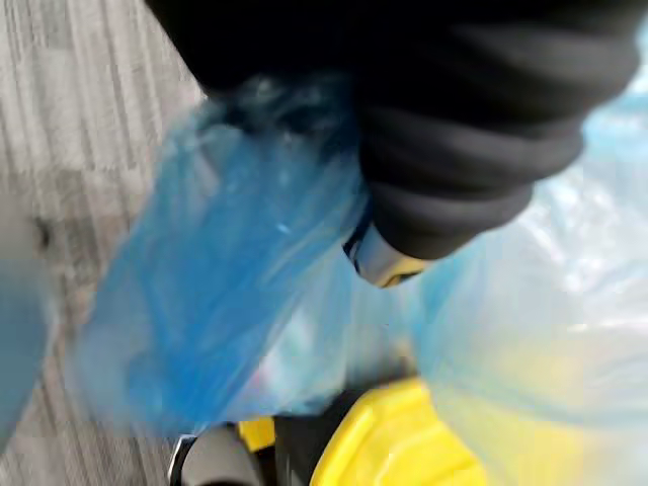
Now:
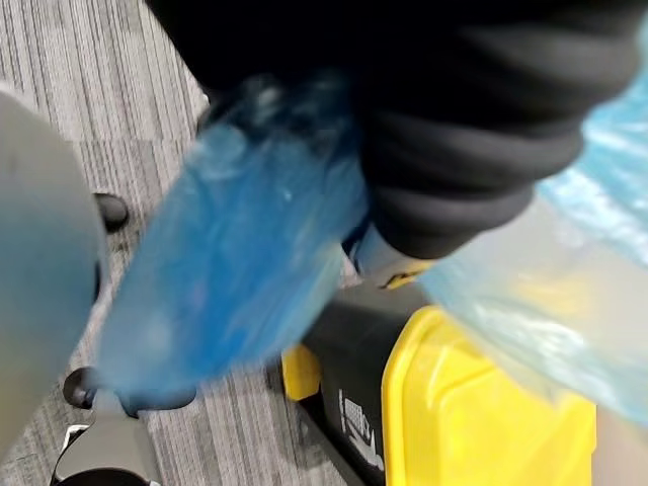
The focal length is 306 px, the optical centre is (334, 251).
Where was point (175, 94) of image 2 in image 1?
[109, 116]
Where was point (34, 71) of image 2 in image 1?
out of view
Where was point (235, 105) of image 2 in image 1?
on the gripper
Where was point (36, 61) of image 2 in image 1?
out of view
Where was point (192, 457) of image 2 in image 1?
out of view
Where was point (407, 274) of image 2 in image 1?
on the gripper
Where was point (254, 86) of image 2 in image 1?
on the gripper
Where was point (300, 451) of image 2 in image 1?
out of view
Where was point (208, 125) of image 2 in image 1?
on the gripper
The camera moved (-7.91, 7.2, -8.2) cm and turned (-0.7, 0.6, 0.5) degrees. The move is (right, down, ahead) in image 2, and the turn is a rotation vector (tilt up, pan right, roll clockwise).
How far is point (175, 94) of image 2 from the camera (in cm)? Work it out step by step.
Same point in image 1: (109, 116)
Lens distortion: small
Without the rotation = (109, 116) rotated by (0.7, -0.6, -0.5) degrees = (102, 112)
Disparity in x = 102 − 175 = -73 px
Pixels from centre = 102 − 334 = -232 px
Depth = (focal length × move right − pixels from centre × move ahead) / disparity = (306 × (-7.91) − (-232) × (-8.2)) / (-73) = (-2420.46 − 1902.4) / (-73) = -4322.86 / (-73) = 59.2 cm
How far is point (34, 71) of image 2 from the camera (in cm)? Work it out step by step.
Same point in image 1: out of view, so can't triangulate
Depth ≈ 49.3 cm
